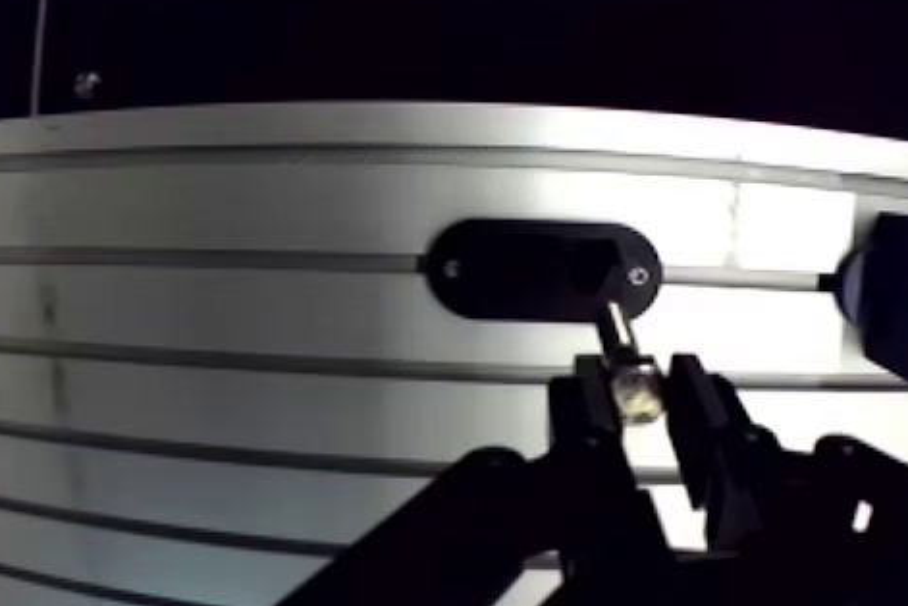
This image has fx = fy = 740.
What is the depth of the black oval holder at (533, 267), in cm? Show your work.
Physical size ≈ 4.4 cm
Opposite edges: (539, 320), (543, 220)
Size in pixels = √((543 − 539)² + (320 − 220)²) = 100 px
Depth = focal length × physical size ÷ size in pixels = 740 × 4.4 ÷ 100 = 32.6 cm
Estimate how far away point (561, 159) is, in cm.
33.0
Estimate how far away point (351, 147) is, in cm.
32.9
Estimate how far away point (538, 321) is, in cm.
32.4
